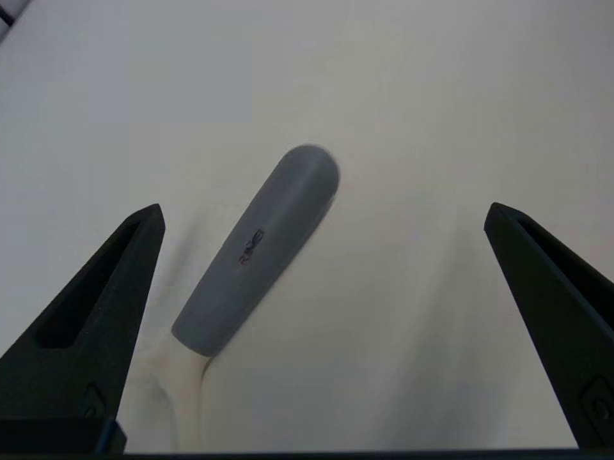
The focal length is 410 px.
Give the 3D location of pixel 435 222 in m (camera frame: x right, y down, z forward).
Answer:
(0.054, -0.003, 0.175)

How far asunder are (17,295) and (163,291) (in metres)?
0.059

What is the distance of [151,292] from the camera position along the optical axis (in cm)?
16.5

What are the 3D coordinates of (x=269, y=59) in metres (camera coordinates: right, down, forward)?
(-0.017, -0.077, 0.186)

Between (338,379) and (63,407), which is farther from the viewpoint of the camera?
(338,379)

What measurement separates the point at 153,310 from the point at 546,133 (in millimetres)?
185

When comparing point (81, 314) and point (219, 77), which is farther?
point (219, 77)

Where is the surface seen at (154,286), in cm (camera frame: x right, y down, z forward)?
(-6.2, 2.3, 16.6)

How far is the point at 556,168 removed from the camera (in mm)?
181

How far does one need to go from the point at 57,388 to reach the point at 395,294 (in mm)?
129

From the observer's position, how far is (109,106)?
17.9cm

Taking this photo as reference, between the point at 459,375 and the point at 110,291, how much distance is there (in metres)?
0.137

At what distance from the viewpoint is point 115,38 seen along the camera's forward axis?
185 mm

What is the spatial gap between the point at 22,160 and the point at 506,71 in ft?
0.713

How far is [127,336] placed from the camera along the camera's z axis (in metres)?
0.091

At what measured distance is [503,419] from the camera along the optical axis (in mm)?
161

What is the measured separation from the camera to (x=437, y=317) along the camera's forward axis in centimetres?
16.8

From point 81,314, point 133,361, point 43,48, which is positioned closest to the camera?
point 81,314

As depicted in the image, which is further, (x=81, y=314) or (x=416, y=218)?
(x=416, y=218)

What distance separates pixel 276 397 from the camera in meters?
0.159

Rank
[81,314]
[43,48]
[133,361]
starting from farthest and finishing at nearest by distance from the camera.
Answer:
1. [43,48]
2. [133,361]
3. [81,314]

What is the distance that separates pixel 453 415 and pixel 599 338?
101mm

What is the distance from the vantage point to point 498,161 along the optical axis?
0.181 meters
